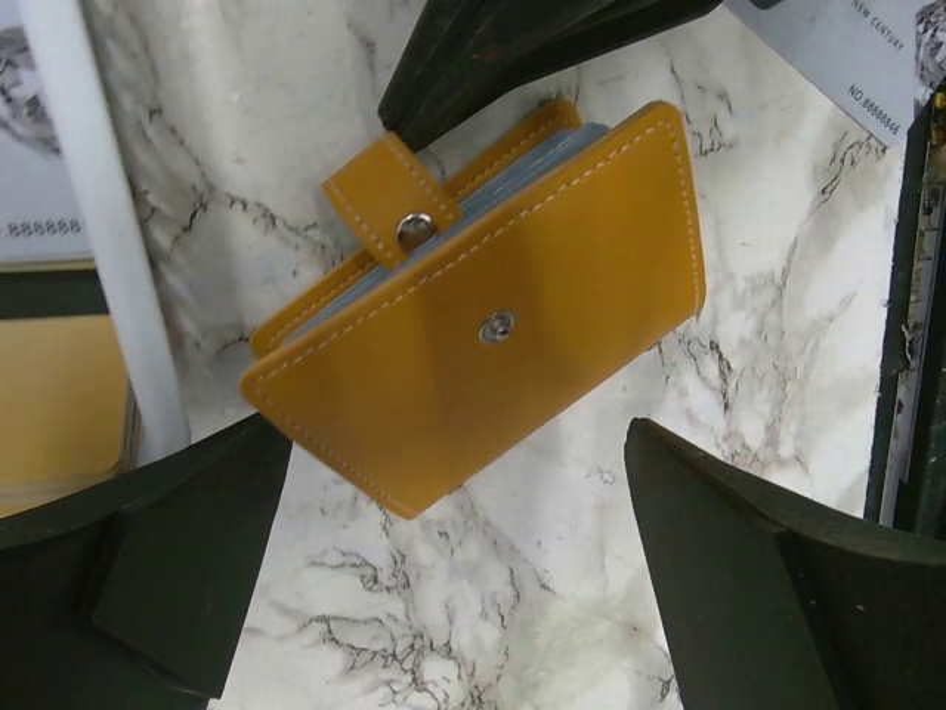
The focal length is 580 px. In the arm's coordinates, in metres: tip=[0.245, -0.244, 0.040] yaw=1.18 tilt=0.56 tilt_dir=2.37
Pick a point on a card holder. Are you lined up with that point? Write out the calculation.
Card holder: at (435, 351)
Going straight down, the gripper lands at: (452, 434)
Error right in the image ≈ -0.005 m
Error up in the image ≈ 0.028 m
Image right, in the arm's axes = (cos(yaw), sin(yaw)) = (cos(1.18), sin(1.18)) = (0.381, 0.925)
Image up, in the arm's axes = (-sin(yaw), cos(yaw)) = (-0.925, 0.381)
Move = error right · image right + error up · image up = -0.005 · (0.381, 0.925) + 0.028 · (-0.925, 0.381) = (-0.028, 0.006) m
Target = tip + move = (0.245, -0.244) + (-0.028, 0.006) = (0.217, -0.238) m
Distance to move = √((-0.028)² + 0.006²) = 0.029 m
Lined up (within 0.02 m)? 0.029 ≥ 0.02, so no
